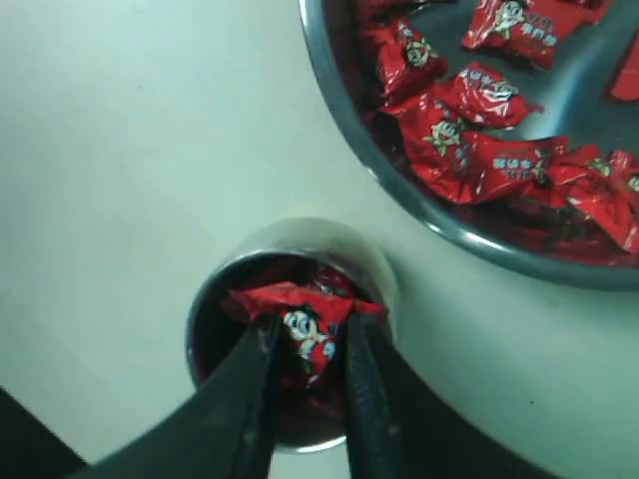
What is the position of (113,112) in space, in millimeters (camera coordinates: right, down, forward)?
(-96, -51, 233)

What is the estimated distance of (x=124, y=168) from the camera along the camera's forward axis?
0.773 feet

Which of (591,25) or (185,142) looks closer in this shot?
(591,25)

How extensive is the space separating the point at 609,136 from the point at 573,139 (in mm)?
14

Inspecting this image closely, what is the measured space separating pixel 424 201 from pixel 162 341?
148 millimetres

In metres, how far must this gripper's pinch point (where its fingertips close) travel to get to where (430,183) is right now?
0.092

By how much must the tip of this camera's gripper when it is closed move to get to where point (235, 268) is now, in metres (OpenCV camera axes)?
(-0.026, -0.016, 0.040)

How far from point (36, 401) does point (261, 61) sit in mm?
208

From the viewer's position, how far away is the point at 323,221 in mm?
215

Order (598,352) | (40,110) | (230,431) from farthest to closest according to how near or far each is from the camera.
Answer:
(40,110) > (598,352) > (230,431)

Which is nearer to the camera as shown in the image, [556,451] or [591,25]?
[591,25]

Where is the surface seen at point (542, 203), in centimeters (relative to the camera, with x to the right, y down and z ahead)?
(9.1, -0.7, 20.1)

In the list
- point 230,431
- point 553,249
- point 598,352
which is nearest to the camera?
point 230,431

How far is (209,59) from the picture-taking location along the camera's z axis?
0.223m

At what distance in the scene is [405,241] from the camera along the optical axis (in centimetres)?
22.1

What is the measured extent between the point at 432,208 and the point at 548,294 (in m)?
0.076

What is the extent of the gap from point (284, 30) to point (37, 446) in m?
0.246

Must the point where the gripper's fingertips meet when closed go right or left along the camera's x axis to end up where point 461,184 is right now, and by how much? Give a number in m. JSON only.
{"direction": "right", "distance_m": 0.055}

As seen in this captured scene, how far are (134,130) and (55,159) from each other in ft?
0.142

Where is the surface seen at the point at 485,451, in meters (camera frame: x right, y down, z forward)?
(0.021, 0.028, 0.061)

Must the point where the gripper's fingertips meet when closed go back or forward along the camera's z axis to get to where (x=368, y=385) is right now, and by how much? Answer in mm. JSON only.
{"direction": "back", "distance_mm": 43}

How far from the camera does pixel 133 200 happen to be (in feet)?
0.777

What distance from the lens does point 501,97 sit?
7.47 inches

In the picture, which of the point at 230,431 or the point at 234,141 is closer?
the point at 230,431

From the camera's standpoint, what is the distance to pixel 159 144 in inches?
9.12

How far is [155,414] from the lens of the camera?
0.249 metres

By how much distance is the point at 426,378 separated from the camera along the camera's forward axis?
8.95 inches
